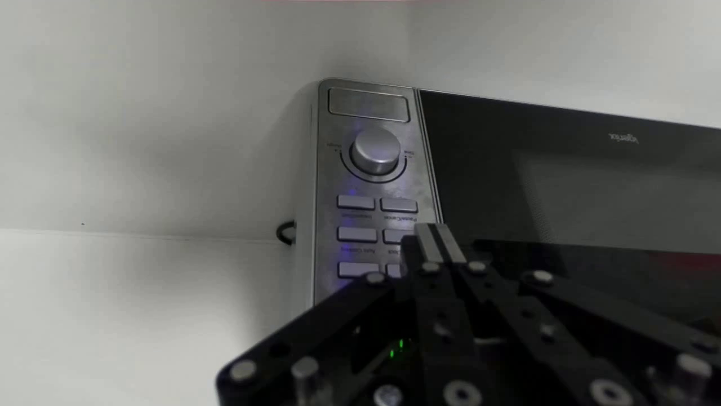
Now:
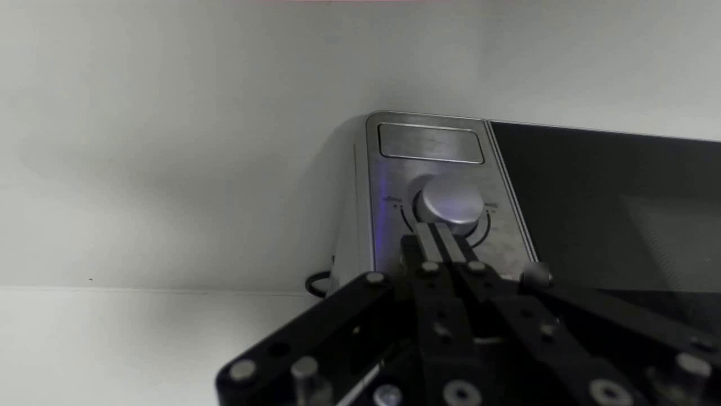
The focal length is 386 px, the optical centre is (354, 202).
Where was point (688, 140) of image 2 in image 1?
[575, 109]
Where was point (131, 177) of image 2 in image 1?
[122, 130]
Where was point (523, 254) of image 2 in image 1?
[427, 187]
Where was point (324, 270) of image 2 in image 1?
[289, 220]
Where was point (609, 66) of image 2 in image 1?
[508, 48]
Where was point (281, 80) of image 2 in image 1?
[250, 50]
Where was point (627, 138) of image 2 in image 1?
[526, 106]
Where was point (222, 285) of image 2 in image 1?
[201, 232]
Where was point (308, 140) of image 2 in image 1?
[274, 101]
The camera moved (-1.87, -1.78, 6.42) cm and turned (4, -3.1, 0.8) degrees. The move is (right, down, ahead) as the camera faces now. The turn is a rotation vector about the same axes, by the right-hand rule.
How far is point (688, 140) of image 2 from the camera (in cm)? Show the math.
In image 1: (575, 109)
Lens distortion: small
Without the rotation = (575, 109) rotated by (-4, 3.1, -0.8) degrees = (599, 131)
Shift in x = 599 - 688 = -89 px
Pixels from centre = 599 - 354 = 245 px
Depth = (focal length * move right - pixels from centre * move ahead) / shift = (386 * (-1.87) - 245 * 6.42) / (-89) = (-721.82 - 1572.9) / (-89) = -2294.72 / (-89) = 25.8 cm
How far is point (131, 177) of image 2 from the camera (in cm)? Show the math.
In image 1: (122, 130)
Lens distortion: small
Without the rotation = (122, 130) rotated by (-4, 3.1, -0.8) degrees = (151, 162)
Shift in x = 151 - 131 = 20 px
Pixels from centre = 151 - 354 = -203 px
Depth = (focal length * move right - pixels from centre * move ahead) / shift = (386 * (-1.87) - (-203) * 6.42) / 20 = (-721.82 - (-1303.26)) / 20 = 581.44 / 20 = 29.1 cm
